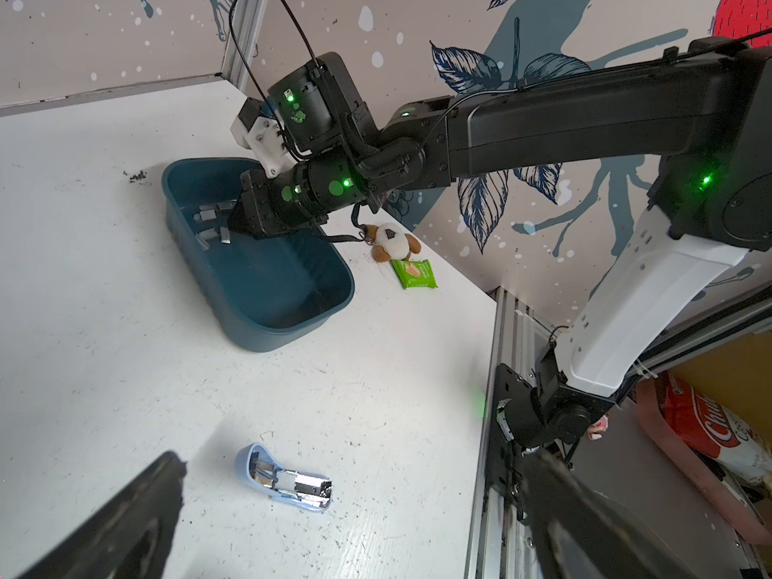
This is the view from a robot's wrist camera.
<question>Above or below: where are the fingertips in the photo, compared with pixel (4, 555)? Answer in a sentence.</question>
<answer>The fingertips appear above pixel (4, 555) in the photo.</answer>
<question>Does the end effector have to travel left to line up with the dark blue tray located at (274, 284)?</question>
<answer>yes</answer>
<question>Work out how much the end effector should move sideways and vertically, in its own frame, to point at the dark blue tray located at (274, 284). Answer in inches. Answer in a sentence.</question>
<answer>The in-plane displacement from the gripper axis to the dark blue tray located at (274, 284) amounts to 3.8 inches left and 5.2 inches down.</answer>
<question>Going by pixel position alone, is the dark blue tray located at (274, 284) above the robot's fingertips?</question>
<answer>Yes.</answer>
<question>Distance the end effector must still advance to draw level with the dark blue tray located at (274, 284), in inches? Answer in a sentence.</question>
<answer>For the fingertips to be even with the dark blue tray located at (274, 284), the arm must advance 13.2 inches.</answer>
